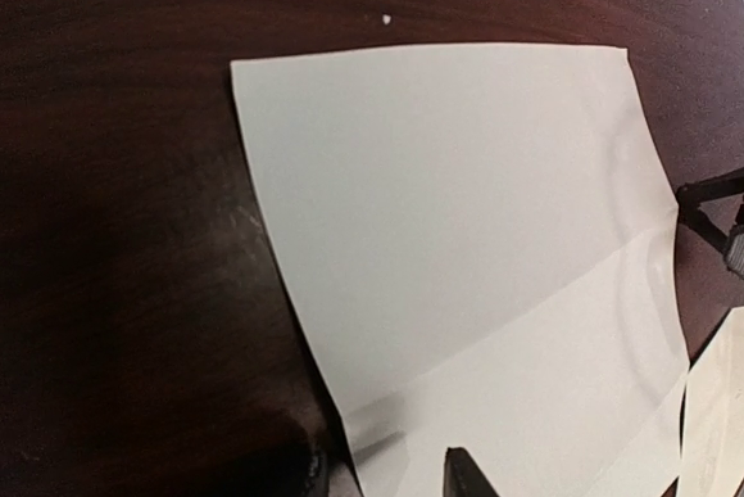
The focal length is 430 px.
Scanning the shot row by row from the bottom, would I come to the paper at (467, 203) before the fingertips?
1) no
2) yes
1
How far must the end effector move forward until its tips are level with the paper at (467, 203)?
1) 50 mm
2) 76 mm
1
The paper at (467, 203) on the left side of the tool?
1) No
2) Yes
1
